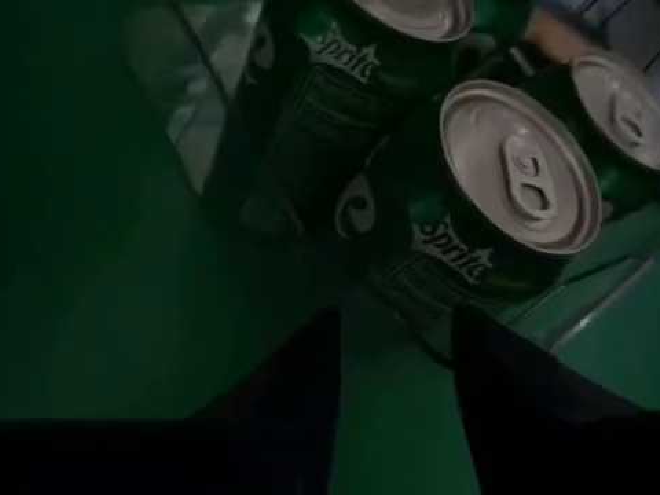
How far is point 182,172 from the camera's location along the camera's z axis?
8.43 inches

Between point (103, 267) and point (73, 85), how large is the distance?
0.306 feet

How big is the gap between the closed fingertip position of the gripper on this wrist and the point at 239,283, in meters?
0.108

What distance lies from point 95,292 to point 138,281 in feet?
0.053

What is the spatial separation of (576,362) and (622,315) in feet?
0.205

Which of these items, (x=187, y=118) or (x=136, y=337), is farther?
(x=187, y=118)

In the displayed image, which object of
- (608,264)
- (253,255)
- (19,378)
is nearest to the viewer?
(19,378)

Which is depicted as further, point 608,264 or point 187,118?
point 608,264

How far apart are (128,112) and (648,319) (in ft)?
1.128

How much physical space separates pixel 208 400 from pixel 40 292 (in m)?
0.076

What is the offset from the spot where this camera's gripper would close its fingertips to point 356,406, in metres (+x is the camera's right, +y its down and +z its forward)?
(-0.001, 0.052, 0.090)

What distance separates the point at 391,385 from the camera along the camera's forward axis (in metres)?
0.209

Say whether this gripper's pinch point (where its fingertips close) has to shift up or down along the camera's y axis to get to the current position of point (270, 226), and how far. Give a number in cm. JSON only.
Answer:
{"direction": "up", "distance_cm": 2.9}

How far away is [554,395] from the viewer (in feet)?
0.204

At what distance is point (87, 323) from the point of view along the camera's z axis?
173mm

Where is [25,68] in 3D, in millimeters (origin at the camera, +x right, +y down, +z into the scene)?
(-140, -82, 207)

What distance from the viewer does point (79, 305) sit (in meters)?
0.175

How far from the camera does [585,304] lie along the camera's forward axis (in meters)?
0.280

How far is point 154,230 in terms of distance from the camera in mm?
198

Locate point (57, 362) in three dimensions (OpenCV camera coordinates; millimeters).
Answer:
(-100, 42, 164)

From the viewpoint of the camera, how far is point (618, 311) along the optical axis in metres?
0.289

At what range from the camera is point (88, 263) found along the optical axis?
7.18 inches

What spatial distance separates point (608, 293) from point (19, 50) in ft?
1.189

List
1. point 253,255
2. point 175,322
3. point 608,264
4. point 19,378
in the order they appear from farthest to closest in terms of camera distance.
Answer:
1. point 608,264
2. point 253,255
3. point 175,322
4. point 19,378

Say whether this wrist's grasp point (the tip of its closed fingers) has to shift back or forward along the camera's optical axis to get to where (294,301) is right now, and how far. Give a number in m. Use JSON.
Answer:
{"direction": "forward", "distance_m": 0.100}

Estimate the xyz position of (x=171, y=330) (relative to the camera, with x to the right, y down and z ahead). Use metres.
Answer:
(-0.065, 0.034, 0.183)
